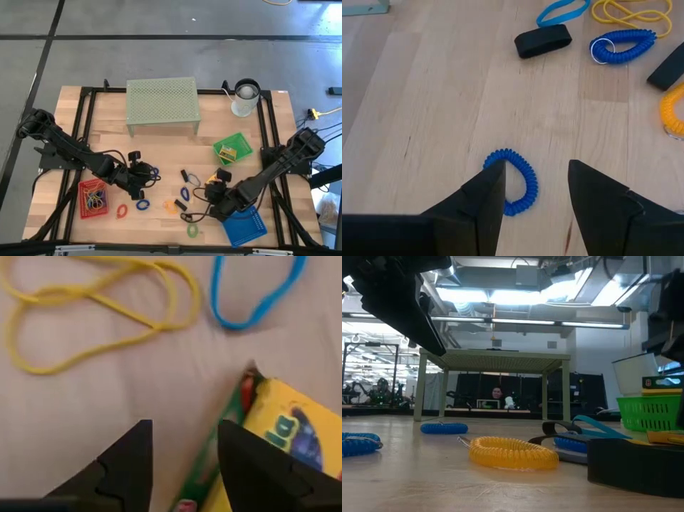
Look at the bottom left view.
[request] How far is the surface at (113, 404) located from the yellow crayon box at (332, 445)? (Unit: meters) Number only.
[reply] 0.087
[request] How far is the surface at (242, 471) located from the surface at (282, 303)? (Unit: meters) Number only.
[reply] 0.085
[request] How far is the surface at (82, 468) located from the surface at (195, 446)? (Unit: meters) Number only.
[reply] 0.045
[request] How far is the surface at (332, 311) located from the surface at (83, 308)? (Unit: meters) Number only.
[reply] 0.109
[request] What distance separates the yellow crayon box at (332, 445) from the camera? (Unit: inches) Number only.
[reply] 4.8
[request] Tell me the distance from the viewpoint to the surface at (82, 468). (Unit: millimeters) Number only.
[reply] 118
